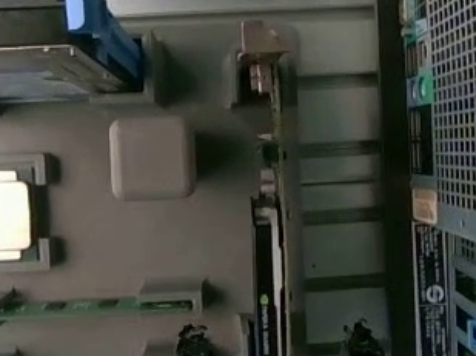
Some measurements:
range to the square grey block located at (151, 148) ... 211 mm
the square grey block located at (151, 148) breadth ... 28 mm
